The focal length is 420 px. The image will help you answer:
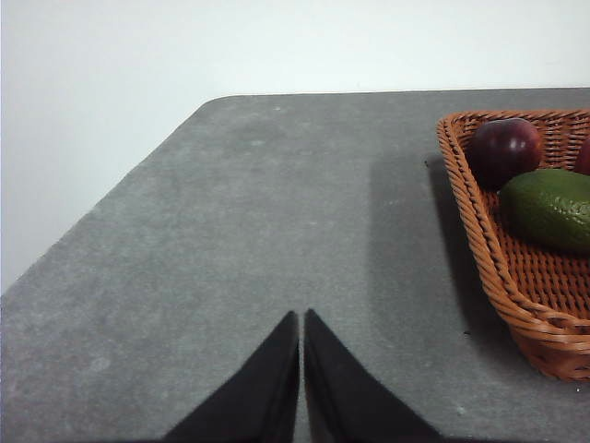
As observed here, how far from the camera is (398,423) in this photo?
7.0 centimetres

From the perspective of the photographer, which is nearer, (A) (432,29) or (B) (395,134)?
(B) (395,134)

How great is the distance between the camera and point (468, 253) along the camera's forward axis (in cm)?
32.5

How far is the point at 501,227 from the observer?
13.08 inches

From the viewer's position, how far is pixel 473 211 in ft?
0.885

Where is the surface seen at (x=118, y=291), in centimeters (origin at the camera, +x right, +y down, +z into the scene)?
(-13.7, 5.2, 31.3)

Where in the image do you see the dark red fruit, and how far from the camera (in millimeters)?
(505,150), 354 millimeters

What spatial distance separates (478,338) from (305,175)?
10.13 inches

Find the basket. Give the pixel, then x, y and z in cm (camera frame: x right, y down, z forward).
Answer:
(498, 267), at (10.2, 2.4, 22.0)

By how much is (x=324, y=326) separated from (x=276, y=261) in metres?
0.224

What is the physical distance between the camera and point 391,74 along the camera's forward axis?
682mm

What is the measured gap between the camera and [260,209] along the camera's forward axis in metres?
0.402

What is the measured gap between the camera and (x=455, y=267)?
1.028ft

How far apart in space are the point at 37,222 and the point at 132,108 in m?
0.340

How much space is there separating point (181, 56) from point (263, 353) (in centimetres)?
71.3

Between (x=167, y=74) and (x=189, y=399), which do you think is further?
(x=167, y=74)

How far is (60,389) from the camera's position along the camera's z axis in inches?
9.55

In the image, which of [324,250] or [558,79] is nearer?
[324,250]

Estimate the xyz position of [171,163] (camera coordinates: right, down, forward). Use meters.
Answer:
(-0.157, -0.070, 0.508)
